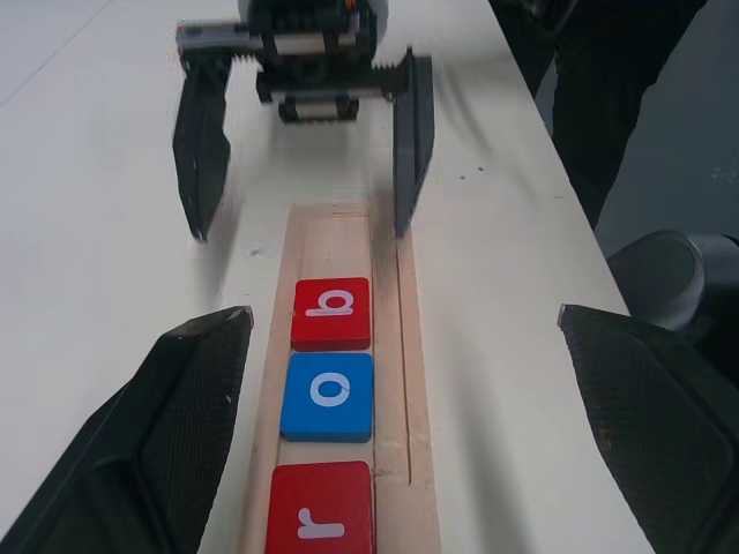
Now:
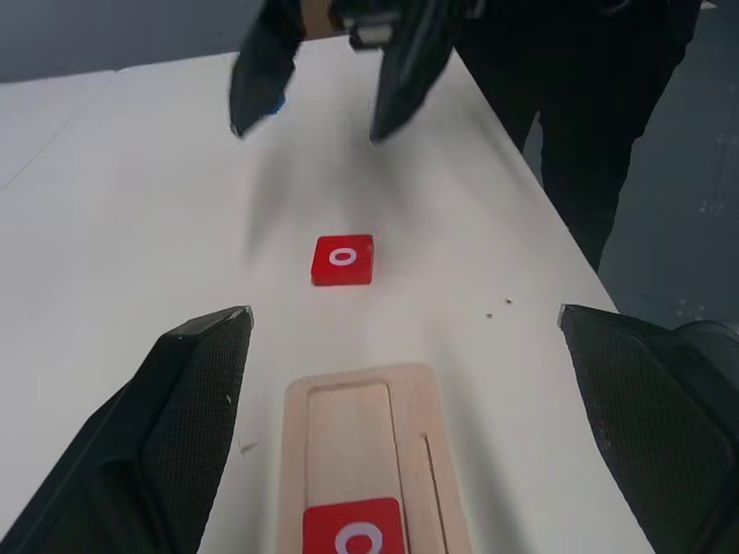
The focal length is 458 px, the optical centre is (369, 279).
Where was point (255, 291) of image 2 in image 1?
[284, 188]
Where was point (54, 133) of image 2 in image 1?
[94, 16]
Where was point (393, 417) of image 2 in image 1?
[403, 315]
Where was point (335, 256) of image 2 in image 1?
moved
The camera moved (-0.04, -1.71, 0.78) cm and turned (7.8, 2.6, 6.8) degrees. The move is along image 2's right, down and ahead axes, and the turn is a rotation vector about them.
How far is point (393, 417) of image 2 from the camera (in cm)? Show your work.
Match in image 1: (403, 315)
Lens distortion: small
Without the rotation = (403, 315) rotated by (-7.8, -2.6, -6.8) degrees = (390, 375)
Shift in y = 375 - 417 = -42 px
Pixels from centre = 375 - 279 = 96 px
Depth = (focal length * move down - pixels from centre * move ahead) / shift = (458 * (-1.71) - 96 * 0.78) / (-42) = (-783.18 - 74.88) / (-42) = -858.06 / (-42) = 20.4 cm
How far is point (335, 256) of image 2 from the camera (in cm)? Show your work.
Match in image 1: it moved, so can't triangulate
Depth by eye ~ 27.1 cm
